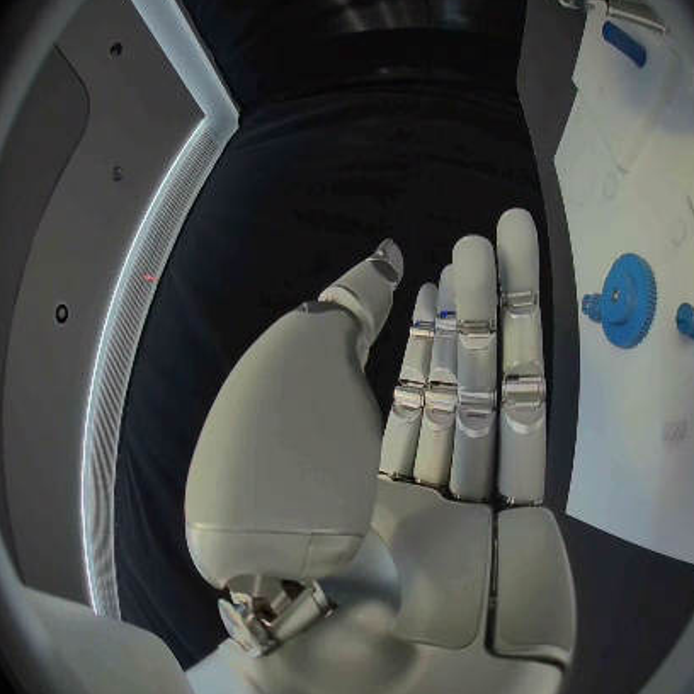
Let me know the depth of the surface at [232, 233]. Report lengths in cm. Maybe 89.4 centimetres.
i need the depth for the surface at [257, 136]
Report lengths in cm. The camera is 110.1 centimetres from the surface at [257, 136].
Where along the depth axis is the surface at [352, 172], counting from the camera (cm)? Roughly 77.2 centimetres.
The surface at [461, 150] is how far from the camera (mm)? 676 millimetres or so.
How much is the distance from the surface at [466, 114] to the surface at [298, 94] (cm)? Best guess: 105.0 centimetres.
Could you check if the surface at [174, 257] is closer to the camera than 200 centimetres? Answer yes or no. Yes.
